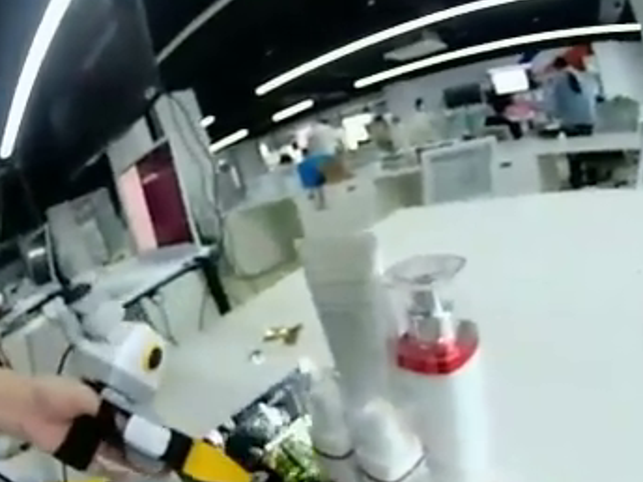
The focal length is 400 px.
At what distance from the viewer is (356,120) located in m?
5.298

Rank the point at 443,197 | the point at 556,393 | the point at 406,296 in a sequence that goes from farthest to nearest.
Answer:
the point at 443,197 → the point at 556,393 → the point at 406,296

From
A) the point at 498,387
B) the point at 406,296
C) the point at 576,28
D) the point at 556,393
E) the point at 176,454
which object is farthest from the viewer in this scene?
the point at 576,28

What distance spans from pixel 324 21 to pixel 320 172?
2196 millimetres

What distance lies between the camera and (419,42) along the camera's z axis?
4793 millimetres

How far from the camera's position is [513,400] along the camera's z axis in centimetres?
29.0

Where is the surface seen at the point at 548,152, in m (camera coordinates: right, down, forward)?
(1.427, -0.618, 2.171)

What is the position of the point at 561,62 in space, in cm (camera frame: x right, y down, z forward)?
(307.1, -245.9, 405.6)

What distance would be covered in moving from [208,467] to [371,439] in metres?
0.141

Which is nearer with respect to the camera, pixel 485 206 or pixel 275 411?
pixel 275 411

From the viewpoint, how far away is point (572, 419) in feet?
0.789

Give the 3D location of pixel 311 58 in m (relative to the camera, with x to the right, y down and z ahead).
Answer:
(-0.113, -2.441, 4.848)

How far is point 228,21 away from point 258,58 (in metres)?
1.127

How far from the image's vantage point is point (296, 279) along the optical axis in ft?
2.771

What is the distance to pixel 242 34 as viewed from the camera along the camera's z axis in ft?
12.976

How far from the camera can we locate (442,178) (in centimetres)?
186.3

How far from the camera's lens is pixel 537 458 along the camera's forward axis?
219 millimetres

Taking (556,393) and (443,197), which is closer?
(556,393)

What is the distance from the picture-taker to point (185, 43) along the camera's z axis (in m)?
3.765

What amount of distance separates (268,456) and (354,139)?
5.330m

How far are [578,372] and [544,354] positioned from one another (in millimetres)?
47

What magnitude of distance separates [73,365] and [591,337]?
0.496 metres

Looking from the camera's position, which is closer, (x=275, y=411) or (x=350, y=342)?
(x=350, y=342)
